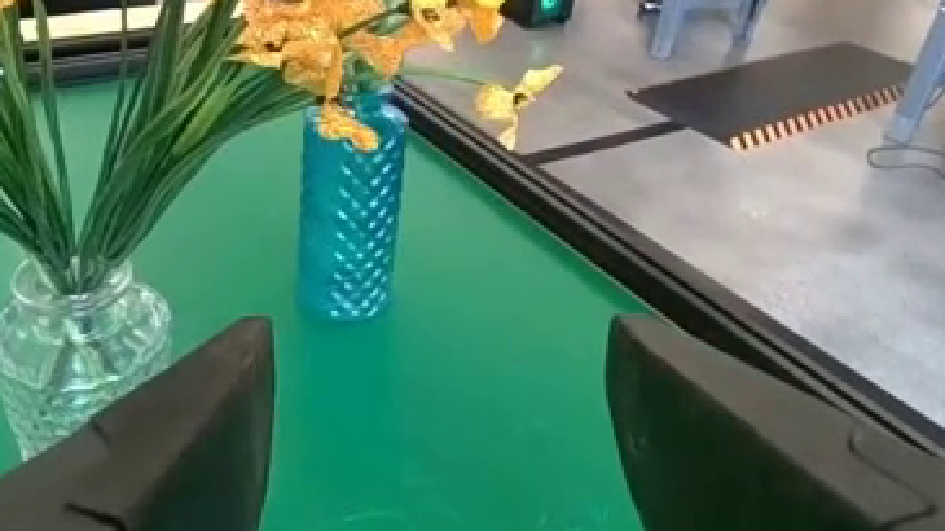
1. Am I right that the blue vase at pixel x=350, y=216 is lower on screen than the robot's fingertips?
No.
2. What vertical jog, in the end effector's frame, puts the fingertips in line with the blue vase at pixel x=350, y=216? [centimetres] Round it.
Move the gripper 10 cm down.
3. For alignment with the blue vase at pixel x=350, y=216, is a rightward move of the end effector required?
No.
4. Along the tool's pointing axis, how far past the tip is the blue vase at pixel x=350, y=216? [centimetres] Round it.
32 cm in the pointing direction.
